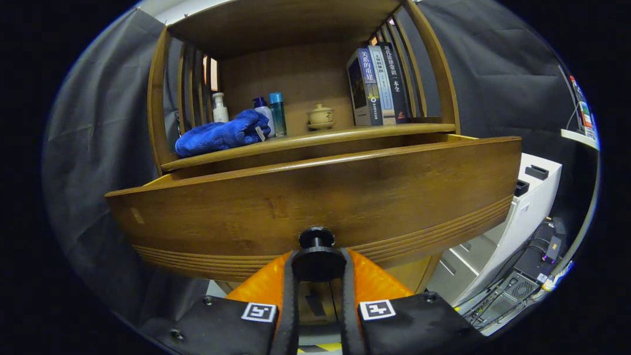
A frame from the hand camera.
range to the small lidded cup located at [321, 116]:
53.9 cm.
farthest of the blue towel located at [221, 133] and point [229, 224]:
The blue towel located at [221, 133].
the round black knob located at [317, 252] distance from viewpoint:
11.4 cm.
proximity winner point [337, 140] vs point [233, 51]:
Point [337, 140].
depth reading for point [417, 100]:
38.7 cm.
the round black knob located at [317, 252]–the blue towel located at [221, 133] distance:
30.4 cm.
